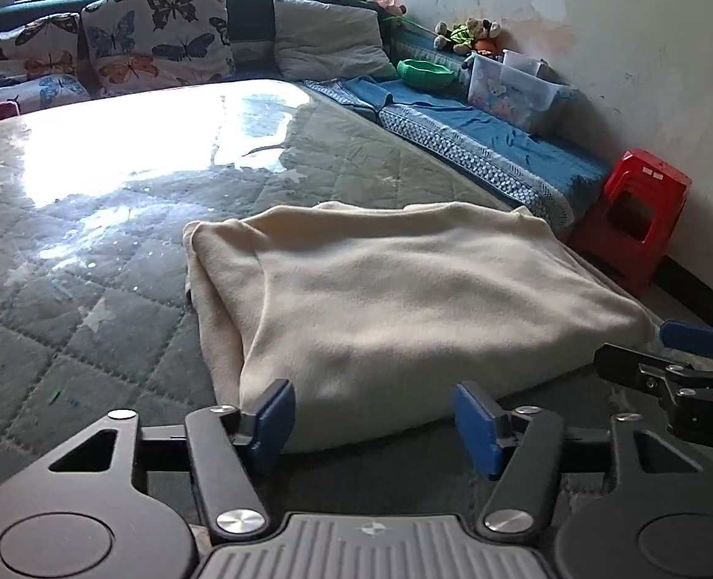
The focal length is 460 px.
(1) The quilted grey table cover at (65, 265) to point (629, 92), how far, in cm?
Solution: 204.4 centimeters
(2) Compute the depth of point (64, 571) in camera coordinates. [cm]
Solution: 4.7 centimeters
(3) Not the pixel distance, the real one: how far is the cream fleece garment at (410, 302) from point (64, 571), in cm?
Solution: 22.2 centimeters
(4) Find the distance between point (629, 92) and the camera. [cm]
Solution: 156.1 centimeters
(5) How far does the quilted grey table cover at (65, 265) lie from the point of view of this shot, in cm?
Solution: 24.5 centimeters
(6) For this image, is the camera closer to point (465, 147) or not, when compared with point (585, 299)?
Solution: no
